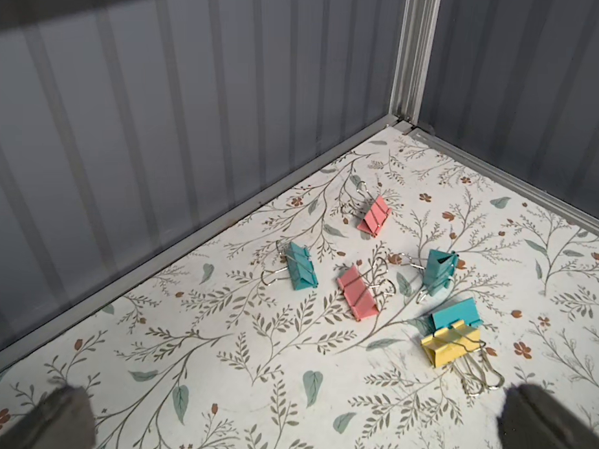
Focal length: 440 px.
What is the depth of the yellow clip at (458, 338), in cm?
42.5
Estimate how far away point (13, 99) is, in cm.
35.5
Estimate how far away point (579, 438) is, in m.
0.074
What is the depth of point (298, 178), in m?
0.628
